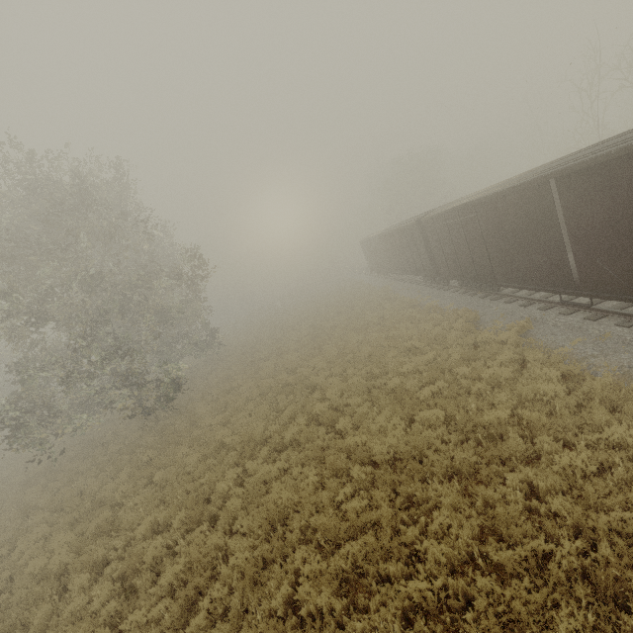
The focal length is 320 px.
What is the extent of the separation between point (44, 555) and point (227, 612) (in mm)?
8273

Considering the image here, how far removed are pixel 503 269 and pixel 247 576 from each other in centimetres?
1283

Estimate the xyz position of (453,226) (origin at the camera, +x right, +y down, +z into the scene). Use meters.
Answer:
(6.47, -4.27, 14.94)

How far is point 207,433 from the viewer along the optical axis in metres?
13.9

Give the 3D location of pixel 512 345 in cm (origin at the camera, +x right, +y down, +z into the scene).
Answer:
(692, 103, 1115)

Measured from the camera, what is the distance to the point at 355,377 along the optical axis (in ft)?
43.3

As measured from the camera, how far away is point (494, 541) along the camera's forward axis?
5.35 m

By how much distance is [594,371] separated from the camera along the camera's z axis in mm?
8305

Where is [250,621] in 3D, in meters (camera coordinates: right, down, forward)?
(-1.12, 5.21, 5.40)

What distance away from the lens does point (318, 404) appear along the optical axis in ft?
40.0

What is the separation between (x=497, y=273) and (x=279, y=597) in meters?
12.9

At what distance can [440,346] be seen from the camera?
1330 centimetres

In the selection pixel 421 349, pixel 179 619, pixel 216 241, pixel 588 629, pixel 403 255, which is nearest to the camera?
pixel 588 629

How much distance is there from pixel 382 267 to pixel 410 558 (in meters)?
27.6

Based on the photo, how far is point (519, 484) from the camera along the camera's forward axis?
6.14 metres

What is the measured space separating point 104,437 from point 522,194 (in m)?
23.8

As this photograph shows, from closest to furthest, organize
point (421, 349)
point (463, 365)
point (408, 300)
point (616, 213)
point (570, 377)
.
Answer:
point (616, 213), point (570, 377), point (463, 365), point (421, 349), point (408, 300)

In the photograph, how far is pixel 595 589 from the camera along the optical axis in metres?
4.45

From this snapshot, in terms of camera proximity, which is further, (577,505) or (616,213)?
(616,213)

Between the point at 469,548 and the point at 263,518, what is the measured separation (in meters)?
4.74

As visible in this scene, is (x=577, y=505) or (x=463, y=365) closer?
(x=577, y=505)

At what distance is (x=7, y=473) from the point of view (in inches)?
829

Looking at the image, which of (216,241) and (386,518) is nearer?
(386,518)
